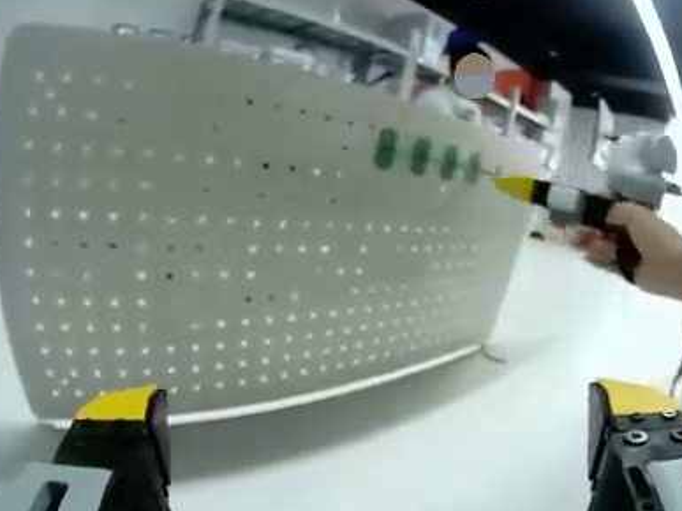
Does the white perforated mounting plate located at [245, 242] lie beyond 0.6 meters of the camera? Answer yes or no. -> No.
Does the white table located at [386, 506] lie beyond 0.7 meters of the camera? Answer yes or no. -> No.
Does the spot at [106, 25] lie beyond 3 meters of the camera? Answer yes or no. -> No.
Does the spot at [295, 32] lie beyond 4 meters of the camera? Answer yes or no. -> No.
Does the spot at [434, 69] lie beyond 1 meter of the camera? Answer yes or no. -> Yes.
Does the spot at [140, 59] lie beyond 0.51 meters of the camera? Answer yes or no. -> No.
